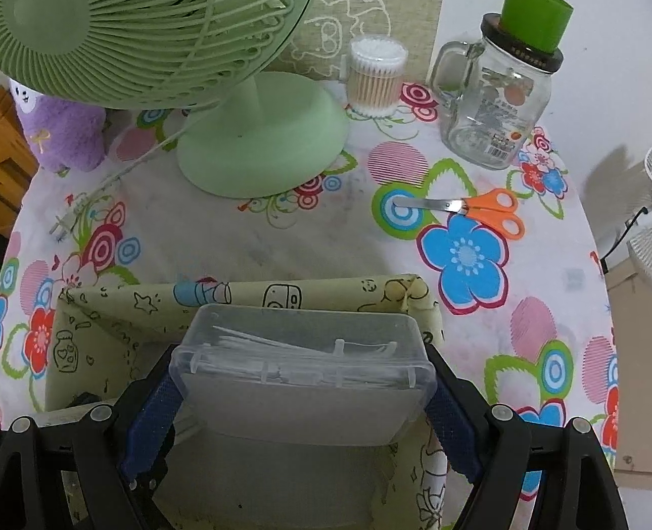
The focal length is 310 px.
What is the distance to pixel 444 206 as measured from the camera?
0.253m

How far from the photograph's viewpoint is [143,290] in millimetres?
125

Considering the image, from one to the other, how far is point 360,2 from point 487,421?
13.82 inches

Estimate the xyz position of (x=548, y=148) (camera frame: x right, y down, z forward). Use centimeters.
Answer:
(27.5, -14.0, 28.9)

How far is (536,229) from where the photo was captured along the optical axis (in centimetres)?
24.6

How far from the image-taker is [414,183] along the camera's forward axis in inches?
10.30

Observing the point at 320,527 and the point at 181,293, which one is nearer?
the point at 181,293

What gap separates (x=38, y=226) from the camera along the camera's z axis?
25.4 centimetres

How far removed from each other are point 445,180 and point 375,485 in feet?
0.825

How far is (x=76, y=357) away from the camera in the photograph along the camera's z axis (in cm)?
12.7

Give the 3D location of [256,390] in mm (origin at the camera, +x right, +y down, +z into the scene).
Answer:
(-21, 38, 88)

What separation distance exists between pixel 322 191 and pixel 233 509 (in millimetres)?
257

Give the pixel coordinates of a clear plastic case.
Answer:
[304,373]

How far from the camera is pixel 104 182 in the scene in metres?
0.270

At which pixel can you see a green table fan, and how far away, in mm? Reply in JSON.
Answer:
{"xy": [262, 142], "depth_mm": 255}

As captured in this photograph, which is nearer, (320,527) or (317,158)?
(320,527)

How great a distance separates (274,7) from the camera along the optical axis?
3.64 inches

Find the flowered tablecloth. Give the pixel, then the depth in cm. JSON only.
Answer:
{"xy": [253, 231], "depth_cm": 24.5}

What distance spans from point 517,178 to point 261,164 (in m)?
0.254

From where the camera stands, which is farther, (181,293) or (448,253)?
(448,253)
